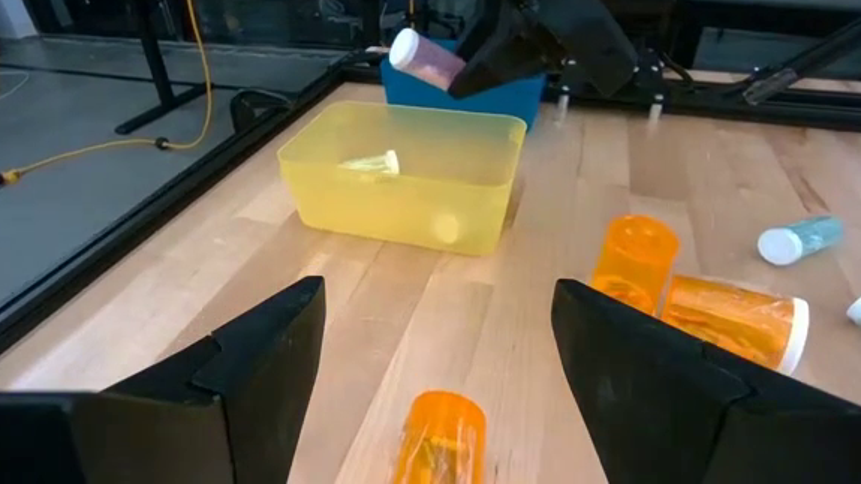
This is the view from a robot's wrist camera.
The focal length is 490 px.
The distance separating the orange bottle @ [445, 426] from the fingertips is 15.1 cm.
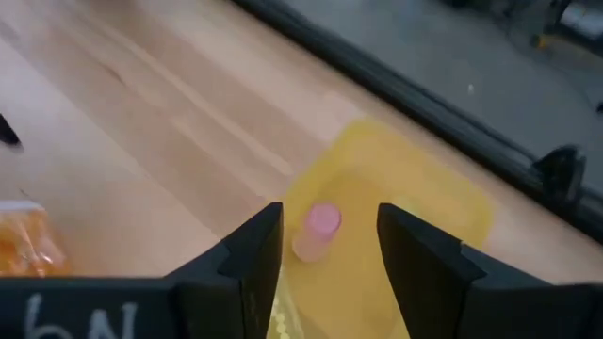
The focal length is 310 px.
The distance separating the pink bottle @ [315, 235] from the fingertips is 9.4 cm.
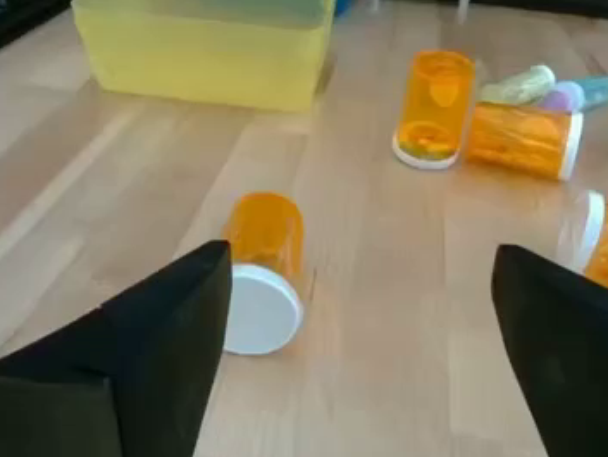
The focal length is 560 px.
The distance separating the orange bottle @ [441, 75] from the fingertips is 27.7 cm.
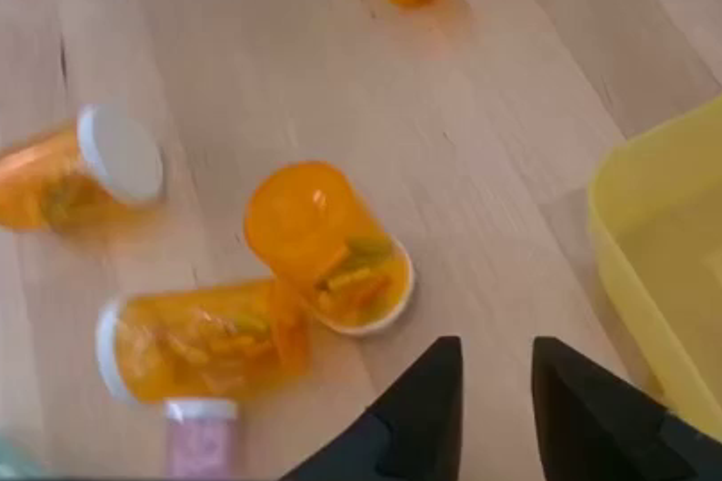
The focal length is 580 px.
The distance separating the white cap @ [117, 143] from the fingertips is 22.9 cm.
